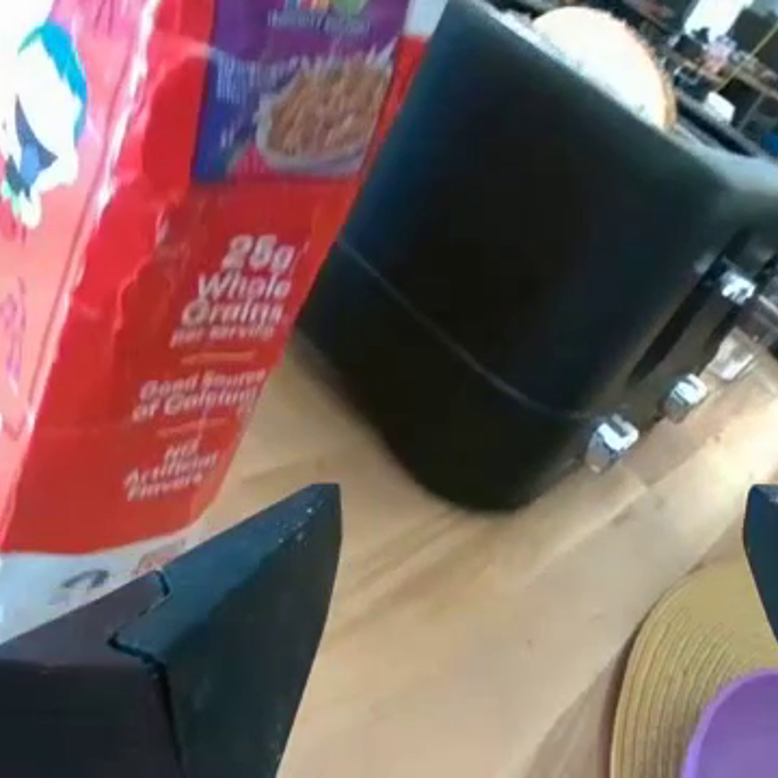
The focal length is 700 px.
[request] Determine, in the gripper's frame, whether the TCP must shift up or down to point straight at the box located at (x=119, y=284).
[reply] Move the gripper up.
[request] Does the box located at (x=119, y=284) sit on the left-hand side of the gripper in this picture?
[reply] Yep
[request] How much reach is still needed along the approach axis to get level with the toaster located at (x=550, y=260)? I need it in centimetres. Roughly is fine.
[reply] About 16 cm, forward only.
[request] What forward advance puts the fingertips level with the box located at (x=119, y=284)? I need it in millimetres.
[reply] 15 mm more.
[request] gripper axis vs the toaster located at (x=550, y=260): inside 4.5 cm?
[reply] Yep
